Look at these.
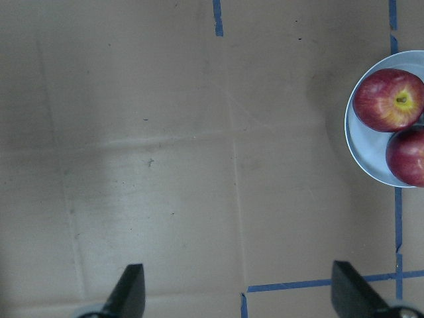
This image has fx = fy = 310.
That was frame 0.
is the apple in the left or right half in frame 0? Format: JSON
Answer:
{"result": "right"}
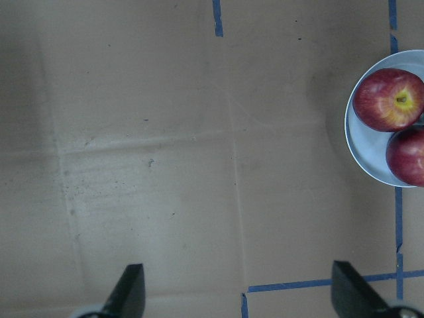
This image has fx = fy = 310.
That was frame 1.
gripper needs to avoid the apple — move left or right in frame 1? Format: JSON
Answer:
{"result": "left"}
